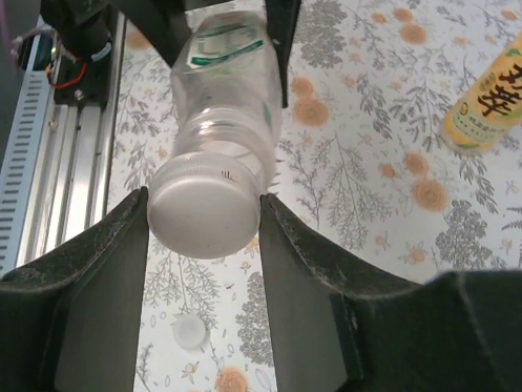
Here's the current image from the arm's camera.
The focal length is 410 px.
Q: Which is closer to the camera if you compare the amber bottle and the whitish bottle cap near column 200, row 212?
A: whitish bottle cap
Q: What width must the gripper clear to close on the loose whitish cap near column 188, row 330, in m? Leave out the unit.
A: 0.036
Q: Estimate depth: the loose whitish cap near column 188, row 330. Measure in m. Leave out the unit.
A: 0.413
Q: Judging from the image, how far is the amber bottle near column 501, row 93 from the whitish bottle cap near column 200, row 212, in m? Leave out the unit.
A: 0.418
